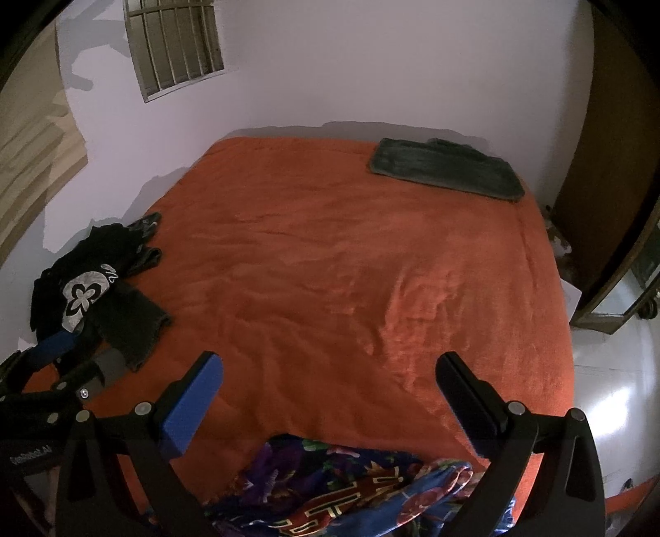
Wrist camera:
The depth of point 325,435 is 36 cm.
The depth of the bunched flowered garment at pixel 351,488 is 25 cm.
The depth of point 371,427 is 36 cm.
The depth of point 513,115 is 73 cm.
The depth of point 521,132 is 77 cm.
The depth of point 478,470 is 27 cm.
